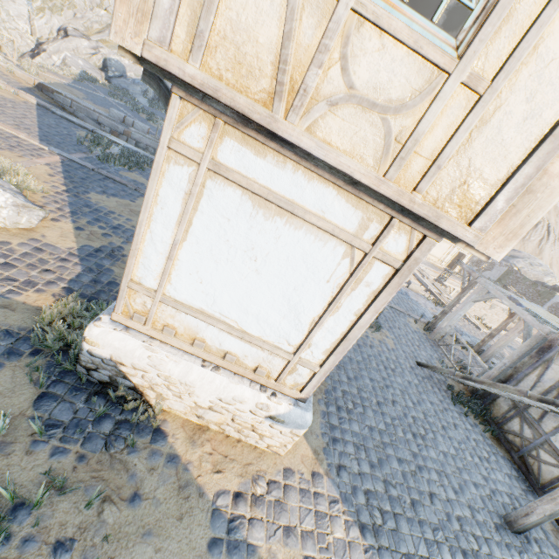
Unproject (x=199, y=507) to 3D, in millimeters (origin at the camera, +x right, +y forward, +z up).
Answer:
(-975, 3410, -2787)

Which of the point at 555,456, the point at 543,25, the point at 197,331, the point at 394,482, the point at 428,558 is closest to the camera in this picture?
the point at 543,25

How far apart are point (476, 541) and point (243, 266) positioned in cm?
623

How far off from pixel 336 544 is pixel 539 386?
7181mm

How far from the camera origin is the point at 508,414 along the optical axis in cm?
782

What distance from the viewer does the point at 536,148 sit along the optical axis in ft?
7.64

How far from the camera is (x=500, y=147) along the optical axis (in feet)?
7.79

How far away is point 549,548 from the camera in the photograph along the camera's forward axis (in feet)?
18.0

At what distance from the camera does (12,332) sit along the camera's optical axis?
159 inches

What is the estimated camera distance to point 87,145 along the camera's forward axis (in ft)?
36.1

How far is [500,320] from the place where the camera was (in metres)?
29.9

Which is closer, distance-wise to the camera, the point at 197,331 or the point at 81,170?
the point at 197,331

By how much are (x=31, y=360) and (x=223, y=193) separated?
11.3 ft

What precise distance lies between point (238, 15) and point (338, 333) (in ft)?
10.7

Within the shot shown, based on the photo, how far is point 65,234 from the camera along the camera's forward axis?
6234mm

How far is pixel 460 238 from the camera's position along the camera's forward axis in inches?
106

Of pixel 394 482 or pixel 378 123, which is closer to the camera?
pixel 378 123

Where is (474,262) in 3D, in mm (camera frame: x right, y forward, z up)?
(30884, 44219, 2695)

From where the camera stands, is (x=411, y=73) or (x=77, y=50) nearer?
(x=411, y=73)

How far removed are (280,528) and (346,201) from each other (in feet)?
13.7

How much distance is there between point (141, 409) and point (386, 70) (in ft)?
15.7

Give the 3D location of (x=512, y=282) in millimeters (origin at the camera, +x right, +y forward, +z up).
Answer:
(32844, 39438, -431)

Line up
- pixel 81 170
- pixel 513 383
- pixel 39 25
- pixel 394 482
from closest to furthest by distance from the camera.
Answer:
1. pixel 394 482
2. pixel 513 383
3. pixel 81 170
4. pixel 39 25
